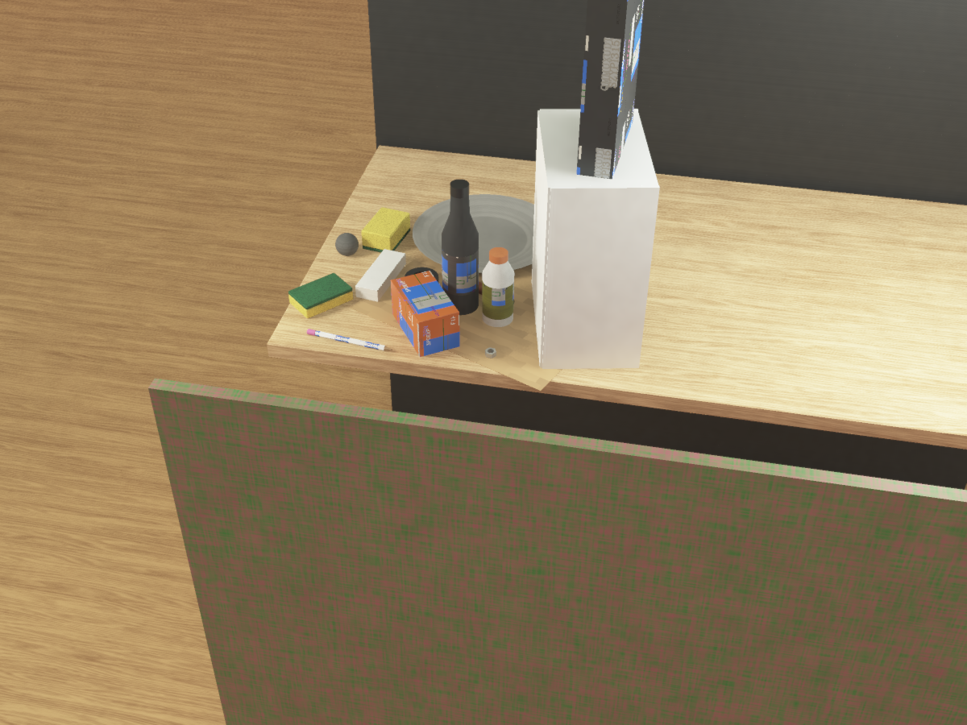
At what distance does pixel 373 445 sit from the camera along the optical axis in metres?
1.453

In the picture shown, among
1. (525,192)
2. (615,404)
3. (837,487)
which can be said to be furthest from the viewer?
(615,404)

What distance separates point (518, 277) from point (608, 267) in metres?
0.335

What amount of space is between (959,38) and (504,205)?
2.792 feet

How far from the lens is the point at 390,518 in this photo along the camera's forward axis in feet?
5.022

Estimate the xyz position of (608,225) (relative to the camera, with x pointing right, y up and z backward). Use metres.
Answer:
(0.178, 0.194, -1.646)

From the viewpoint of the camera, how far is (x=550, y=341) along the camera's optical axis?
177.4 cm

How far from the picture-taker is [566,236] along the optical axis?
165.5 centimetres

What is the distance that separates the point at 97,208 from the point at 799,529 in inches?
109.38

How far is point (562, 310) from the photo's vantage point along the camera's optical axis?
173.7 centimetres

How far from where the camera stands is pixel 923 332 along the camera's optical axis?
1.887 metres

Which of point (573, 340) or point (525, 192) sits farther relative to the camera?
point (525, 192)

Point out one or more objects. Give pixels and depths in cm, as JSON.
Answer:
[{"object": "block", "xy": [380, 275], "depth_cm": 196.6}, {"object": "ball", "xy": [346, 244], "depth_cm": 202.5}]

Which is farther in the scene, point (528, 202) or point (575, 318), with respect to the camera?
point (528, 202)

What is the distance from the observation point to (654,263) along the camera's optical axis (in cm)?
203.9

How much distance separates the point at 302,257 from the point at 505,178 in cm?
124.6

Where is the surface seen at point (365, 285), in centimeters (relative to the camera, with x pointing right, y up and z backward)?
(-19.8, 12.9, -194.2)

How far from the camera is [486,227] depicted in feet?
6.957
